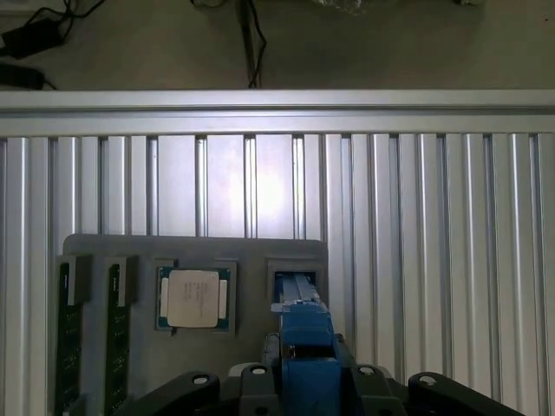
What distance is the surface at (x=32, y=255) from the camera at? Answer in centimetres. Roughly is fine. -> 27 cm
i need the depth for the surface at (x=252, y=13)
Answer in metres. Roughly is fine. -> 1.13 m
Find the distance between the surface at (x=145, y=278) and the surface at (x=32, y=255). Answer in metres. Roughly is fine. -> 0.10 m
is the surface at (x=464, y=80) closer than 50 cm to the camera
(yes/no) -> no
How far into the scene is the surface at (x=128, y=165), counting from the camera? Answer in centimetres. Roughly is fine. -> 28 cm
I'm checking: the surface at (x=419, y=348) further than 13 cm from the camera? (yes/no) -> yes
